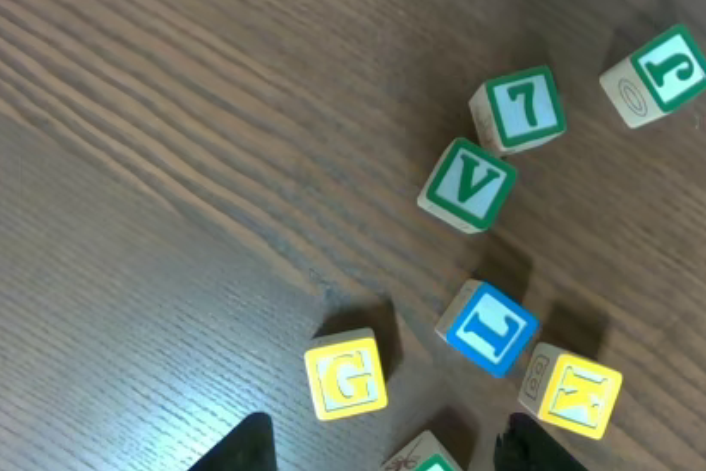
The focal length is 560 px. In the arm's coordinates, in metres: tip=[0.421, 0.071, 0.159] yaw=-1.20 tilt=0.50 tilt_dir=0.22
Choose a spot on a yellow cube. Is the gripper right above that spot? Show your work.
Yellow cube: pixel (340, 356)
Where the gripper would land: (352, 341)
Gap right in the image: about -0.006 m
Gap up in the image: about -0.006 m
Image right, in the arm's axes = (cos(yaw), sin(yaw)) = (cos(-1.20), sin(-1.20)) = (0.362, -0.932)
Image up, in the arm's axes = (-sin(yaw), cos(yaw)) = (0.932, 0.362)
Move = gap right * image right + gap up * image up = -0.006 * (0.362, -0.932) + (-0.006) * (0.932, 0.362) = (-0.008, 0.003) m
Goal = tip + move = (0.421, 0.071) + (-0.008, 0.003) = (0.413, 0.074) m
Length of the move = sqrt((-0.008)^2 + 0.003^2) = 0.009 m
Lined up (within 0.02 m)? 0.009 < 0.02, so yes
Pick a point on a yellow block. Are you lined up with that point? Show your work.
Yellow block: pixel (586, 384)
Where the gripper would land: (352, 341)
Gap right in the image: about 0.098 m
Gap up in the image: about -0.018 m
Image right, in the arm's axes = (cos(yaw), sin(yaw)) = (cos(-1.20), sin(-1.20)) = (0.362, -0.932)
Image up, in the arm's axes = (-sin(yaw), cos(yaw)) = (0.932, 0.362)
Move = gap right * image right + gap up * image up = 0.098 * (0.362, -0.932) + (-0.018) * (0.932, 0.362) = (0.019, -0.098) m
Goal = tip + move = (0.421, 0.071) + (0.019, -0.098) = (0.440, -0.027) m
Length of the move = sqrt(0.019^2 + (-0.098)^2) = 0.100 m
Lined up (within 0.02 m)? 0.100 >= 0.02, so no
